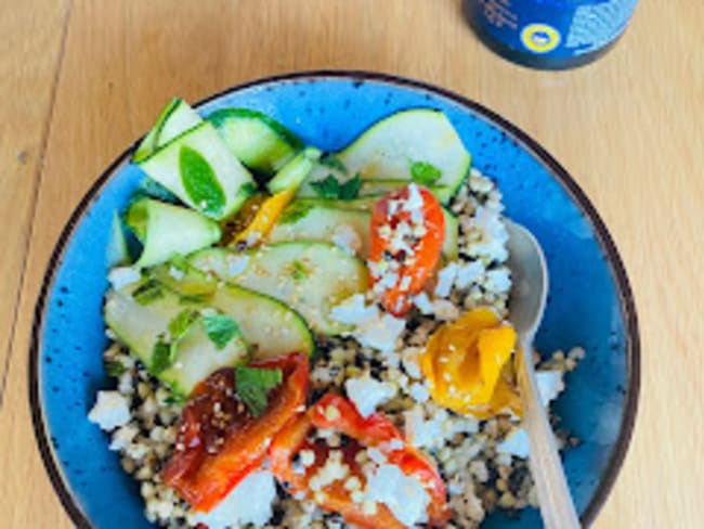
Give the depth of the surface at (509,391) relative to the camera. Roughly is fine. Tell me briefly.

Maybe 17 in.

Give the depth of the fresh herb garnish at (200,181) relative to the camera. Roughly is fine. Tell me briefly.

Maybe 18 in.

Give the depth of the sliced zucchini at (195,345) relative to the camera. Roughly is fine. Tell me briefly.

Maybe 17 in.

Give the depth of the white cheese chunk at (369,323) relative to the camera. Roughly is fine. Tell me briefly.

Maybe 17 in.

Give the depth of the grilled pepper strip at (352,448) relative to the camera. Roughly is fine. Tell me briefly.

Maybe 16 in.

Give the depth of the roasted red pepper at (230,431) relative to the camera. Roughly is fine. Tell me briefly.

Maybe 16 in.

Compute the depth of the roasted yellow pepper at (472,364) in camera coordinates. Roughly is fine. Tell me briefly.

The roasted yellow pepper at (472,364) sits about 16 in away.

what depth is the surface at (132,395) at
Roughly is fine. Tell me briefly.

Its depth is about 17 in.

